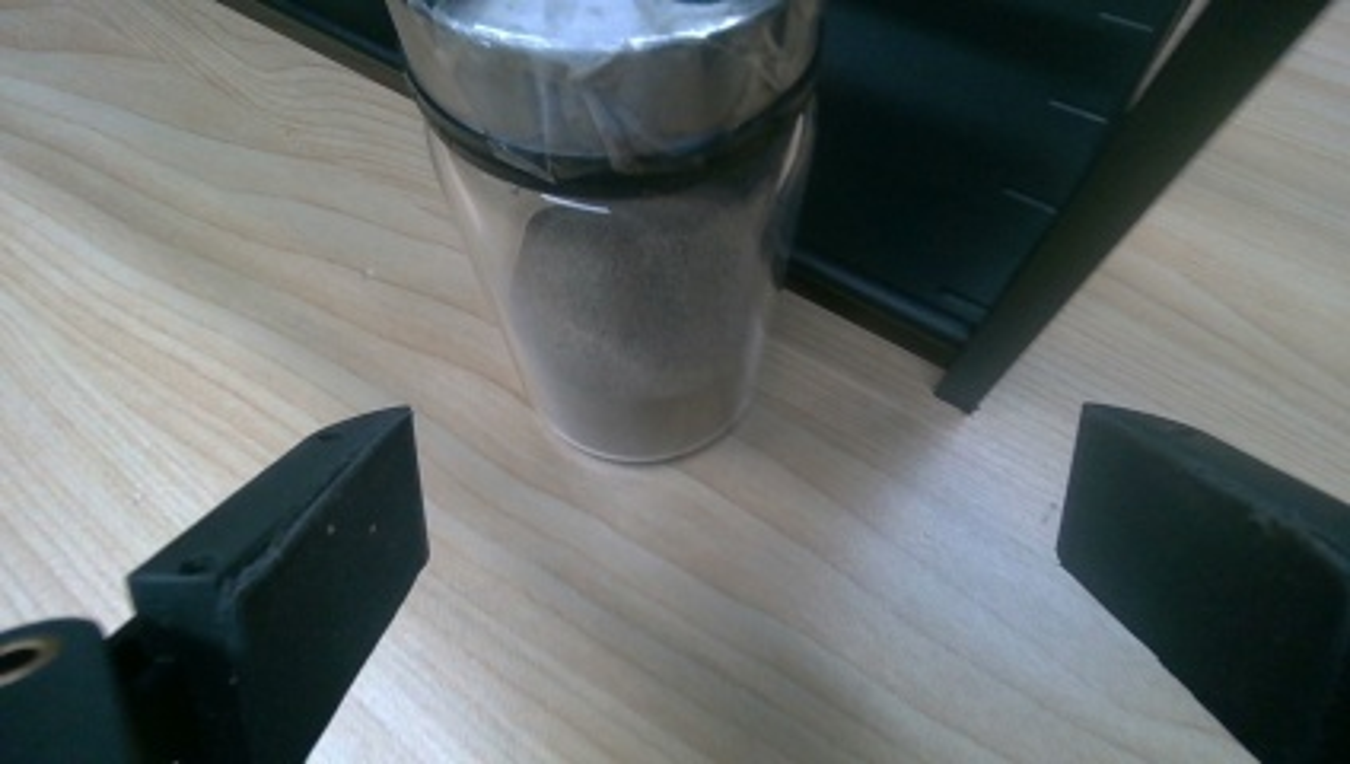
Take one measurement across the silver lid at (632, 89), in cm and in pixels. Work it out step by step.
Actual span ≈ 4.3 cm
Endpoints: (425, 89), (788, 89)
Span in pixels = 788 - 425 = 363 px
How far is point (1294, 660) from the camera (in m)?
0.06
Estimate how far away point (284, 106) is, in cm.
21.9
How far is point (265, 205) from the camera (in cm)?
19.9
